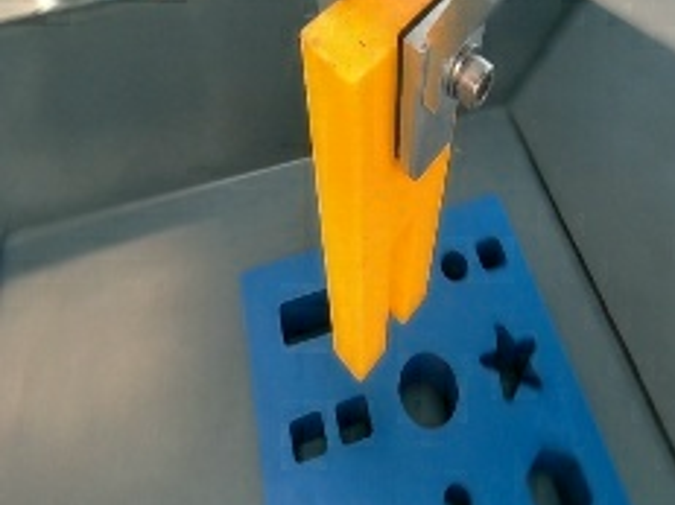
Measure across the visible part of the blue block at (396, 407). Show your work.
Physical size ≈ 22.6 cm
Edge pixels: (259, 423), (576, 388)
Apparent size = √((576 − 259)² + (423 − 388)²) = 319 px
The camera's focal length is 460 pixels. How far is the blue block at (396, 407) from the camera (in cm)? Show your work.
Distance from the camera = focal length × physical size / apparent size = 460 × 22.6 / 319 = 32.6 cm
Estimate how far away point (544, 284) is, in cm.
42.1
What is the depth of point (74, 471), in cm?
34.5
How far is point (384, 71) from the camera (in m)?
0.12
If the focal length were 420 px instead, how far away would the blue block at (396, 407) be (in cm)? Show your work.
Distance from the camera = focal length × physical size / apparent size = 420 × 22.6 / 319 = 29.8 cm
